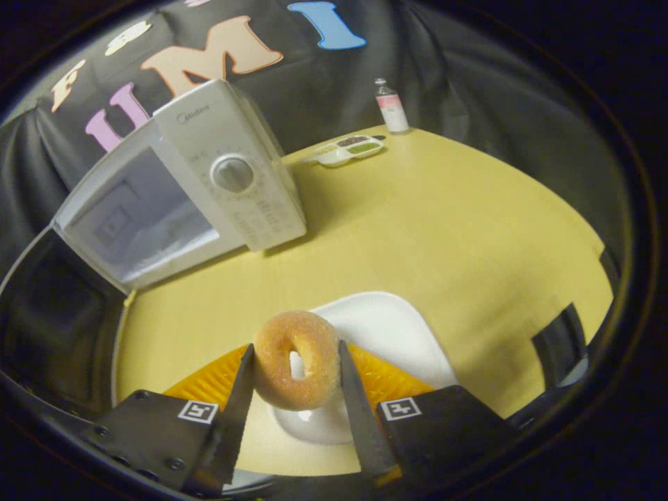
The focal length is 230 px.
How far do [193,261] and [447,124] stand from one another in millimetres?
1009

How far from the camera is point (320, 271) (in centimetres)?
26.0

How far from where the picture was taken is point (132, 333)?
0.25 meters

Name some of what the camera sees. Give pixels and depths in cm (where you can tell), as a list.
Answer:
- yellow table [440,223]: 26.5 cm
- white plate [388,330]: 18.1 cm
- sugared doughnut [295,358]

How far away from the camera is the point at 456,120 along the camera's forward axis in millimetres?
666

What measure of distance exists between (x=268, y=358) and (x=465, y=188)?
1.202ft

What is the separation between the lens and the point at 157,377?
0.18 meters

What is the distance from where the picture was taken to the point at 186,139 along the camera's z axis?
0.17 meters

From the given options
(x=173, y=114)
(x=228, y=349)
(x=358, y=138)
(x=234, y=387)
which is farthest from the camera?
(x=358, y=138)

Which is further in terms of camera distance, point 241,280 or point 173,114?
point 241,280

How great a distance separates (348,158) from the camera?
18.45 inches

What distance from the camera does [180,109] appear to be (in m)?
0.14

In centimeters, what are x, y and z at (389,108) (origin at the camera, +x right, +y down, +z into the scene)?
(17.5, -44.2, 48.6)

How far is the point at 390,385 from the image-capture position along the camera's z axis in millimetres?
90

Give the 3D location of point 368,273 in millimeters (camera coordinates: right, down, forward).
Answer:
(38, 27, 240)

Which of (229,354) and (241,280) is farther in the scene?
(241,280)

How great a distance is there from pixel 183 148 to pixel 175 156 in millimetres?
35

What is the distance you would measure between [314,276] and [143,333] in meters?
0.31
